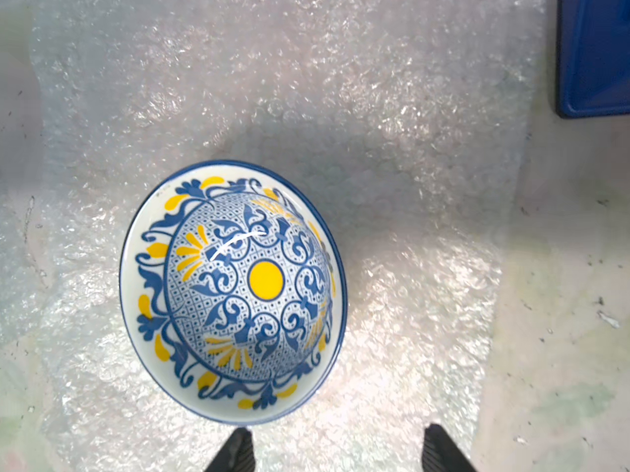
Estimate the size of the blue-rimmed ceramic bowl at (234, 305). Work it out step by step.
True size ≈ 12.1 cm
Edge pixels: (200, 163), (265, 421)
Size in pixels = sqrt((265 - 200)^2 + (421 - 163)^2) = 266 px
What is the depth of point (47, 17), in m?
0.24
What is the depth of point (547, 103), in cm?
17.2
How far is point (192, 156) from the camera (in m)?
0.22
